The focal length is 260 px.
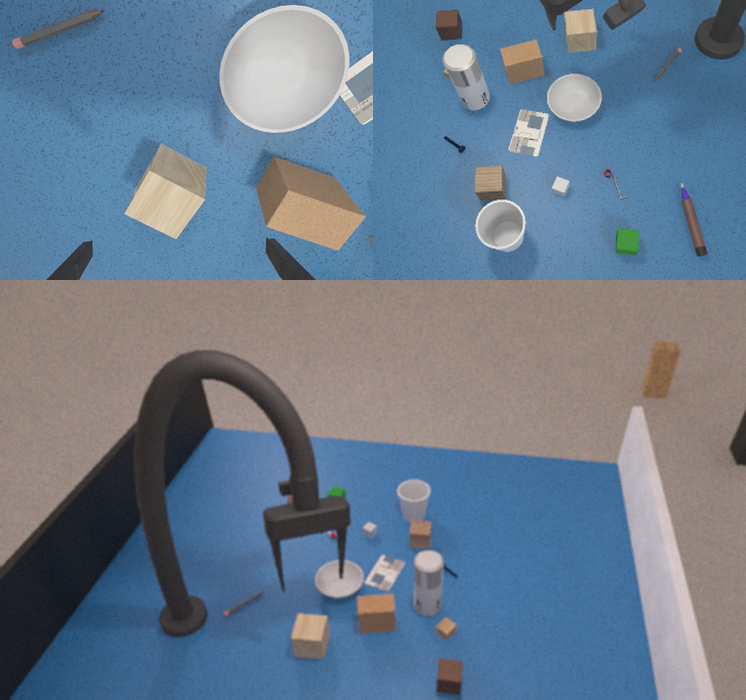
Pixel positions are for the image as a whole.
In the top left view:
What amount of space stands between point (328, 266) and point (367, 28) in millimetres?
266

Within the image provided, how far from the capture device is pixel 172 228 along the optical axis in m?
0.242

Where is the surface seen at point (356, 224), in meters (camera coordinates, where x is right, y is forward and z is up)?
(0.140, 0.214, -0.070)

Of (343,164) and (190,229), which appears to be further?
(190,229)

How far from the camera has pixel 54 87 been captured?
0.254 metres

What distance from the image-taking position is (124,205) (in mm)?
306

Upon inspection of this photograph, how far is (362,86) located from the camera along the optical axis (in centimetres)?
22.6

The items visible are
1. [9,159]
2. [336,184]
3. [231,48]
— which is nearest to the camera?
[231,48]

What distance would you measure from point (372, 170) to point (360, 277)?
0.151m

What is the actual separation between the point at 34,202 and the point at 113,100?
0.175 meters

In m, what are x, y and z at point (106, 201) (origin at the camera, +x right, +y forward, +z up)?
(-0.094, 0.306, -0.073)

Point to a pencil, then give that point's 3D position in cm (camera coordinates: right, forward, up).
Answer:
(56, 28), at (-11.2, 22.4, 9.6)

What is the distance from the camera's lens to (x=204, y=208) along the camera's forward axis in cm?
29.6

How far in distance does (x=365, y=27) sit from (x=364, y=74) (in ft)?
0.125

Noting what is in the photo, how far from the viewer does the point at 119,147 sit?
0.275 meters

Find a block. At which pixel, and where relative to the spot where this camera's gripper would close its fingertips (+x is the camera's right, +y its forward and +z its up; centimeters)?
(169, 192), offset (-1.1, 7.3, 1.7)

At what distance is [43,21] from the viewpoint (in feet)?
0.755

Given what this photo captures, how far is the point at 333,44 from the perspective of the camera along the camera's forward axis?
19.7 cm

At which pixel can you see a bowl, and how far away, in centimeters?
[284, 68], 22.3 centimeters

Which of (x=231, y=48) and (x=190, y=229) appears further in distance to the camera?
(x=190, y=229)

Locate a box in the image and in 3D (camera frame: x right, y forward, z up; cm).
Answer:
[306, 204], at (9.8, 21.0, -5.2)
